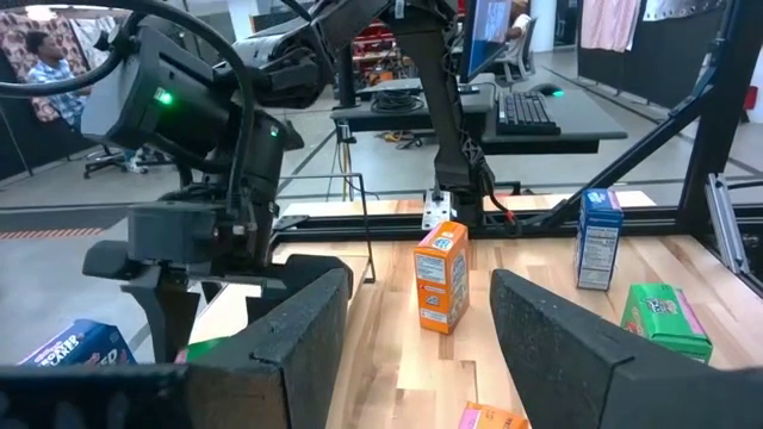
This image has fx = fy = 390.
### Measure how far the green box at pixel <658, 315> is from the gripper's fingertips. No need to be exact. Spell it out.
thirty centimetres

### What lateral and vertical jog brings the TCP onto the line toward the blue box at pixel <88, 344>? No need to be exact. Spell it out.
left: twenty-four centimetres, then down: fourteen centimetres

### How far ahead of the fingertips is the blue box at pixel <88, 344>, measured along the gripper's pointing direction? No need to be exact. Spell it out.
fourteen centimetres

